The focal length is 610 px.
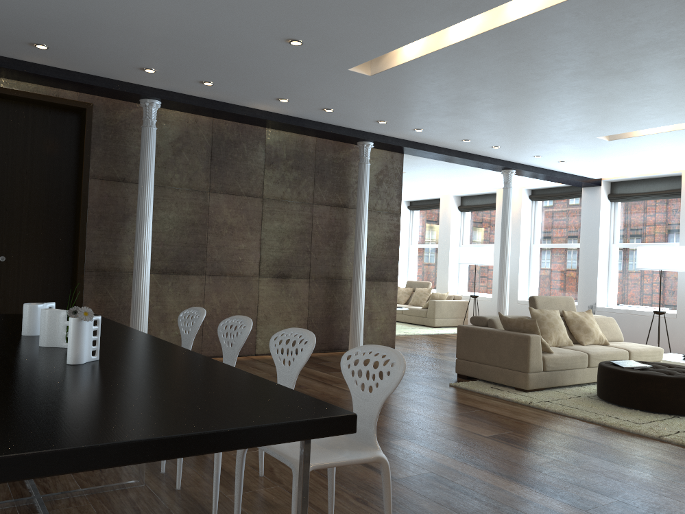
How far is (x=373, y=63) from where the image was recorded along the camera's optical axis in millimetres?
5753

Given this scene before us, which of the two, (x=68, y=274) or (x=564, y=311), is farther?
(x=564, y=311)

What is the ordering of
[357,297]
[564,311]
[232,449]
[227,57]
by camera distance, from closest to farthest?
[232,449] → [227,57] → [564,311] → [357,297]

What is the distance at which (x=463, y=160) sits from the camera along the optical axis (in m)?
9.29

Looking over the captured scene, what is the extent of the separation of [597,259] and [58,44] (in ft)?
31.0

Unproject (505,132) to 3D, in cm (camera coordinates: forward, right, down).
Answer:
(782, 209, -159)

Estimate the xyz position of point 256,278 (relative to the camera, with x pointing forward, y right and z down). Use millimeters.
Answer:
(7700, -1086, 270)

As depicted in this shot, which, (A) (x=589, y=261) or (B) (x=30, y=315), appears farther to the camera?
(A) (x=589, y=261)

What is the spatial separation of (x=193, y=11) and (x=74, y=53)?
1712 mm

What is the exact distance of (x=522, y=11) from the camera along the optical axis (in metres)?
4.32

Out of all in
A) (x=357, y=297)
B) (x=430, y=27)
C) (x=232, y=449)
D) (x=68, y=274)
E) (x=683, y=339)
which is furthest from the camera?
(x=683, y=339)

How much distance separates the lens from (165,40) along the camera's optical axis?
200 inches

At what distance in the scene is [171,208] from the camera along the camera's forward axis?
7062 mm

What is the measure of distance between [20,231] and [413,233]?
10933 millimetres

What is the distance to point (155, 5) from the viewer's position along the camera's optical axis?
4.40 metres

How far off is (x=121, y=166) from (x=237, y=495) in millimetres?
5088

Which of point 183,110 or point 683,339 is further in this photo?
point 683,339

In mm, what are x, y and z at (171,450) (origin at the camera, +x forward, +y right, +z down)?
(1501, -424, 479)

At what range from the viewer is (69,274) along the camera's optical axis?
667 cm

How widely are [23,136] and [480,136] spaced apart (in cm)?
548

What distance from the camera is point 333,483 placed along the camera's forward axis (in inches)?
108

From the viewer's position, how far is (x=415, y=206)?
1572 centimetres

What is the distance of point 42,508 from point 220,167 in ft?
17.0
